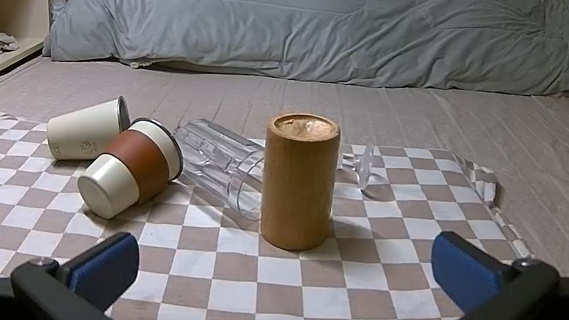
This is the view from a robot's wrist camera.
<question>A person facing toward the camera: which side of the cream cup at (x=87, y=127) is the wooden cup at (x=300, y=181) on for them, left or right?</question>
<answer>left</answer>
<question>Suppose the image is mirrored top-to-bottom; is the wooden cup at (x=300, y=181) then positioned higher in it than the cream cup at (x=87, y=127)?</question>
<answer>yes</answer>
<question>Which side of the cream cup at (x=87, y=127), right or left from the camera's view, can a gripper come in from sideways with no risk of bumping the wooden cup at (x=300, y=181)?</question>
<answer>left</answer>
